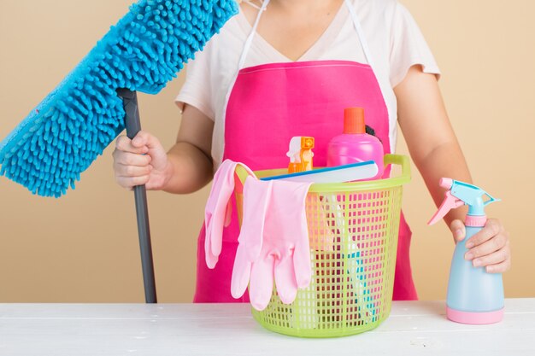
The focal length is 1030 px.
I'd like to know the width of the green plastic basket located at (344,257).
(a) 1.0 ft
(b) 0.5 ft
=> a
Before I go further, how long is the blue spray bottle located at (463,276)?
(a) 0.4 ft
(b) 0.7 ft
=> b
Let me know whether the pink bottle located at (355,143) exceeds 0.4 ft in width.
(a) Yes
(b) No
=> b
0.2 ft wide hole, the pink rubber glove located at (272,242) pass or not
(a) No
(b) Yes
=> a
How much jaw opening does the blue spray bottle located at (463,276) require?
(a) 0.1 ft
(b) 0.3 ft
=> b
